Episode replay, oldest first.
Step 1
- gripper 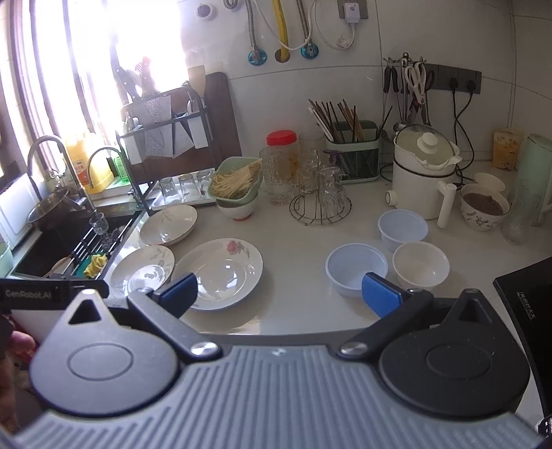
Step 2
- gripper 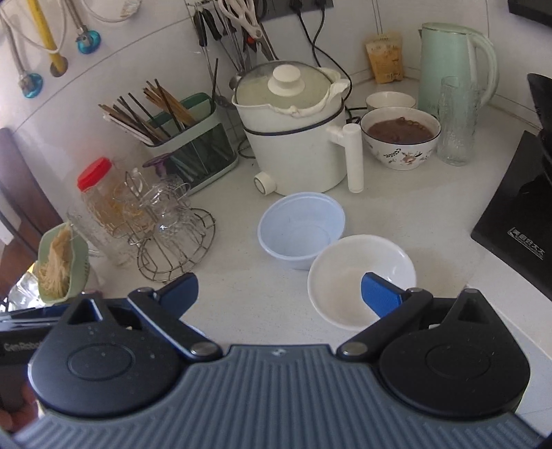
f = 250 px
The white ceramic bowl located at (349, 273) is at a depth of 30.0 centimeters.
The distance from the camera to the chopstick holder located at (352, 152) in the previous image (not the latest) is 70.6 centimeters.
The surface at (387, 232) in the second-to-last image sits 55.2 centimeters from the camera.
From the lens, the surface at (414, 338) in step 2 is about 5.4 centimeters away.
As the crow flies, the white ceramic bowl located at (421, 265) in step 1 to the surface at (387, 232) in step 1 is 11.9 centimeters.
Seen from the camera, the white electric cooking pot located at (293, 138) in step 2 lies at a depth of 34.2 centimeters.
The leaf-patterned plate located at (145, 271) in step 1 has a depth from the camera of 55.4 centimeters.
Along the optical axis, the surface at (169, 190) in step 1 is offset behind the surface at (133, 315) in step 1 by 73.3 centimeters.
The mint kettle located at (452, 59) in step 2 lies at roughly 35.8 centimeters from the camera.
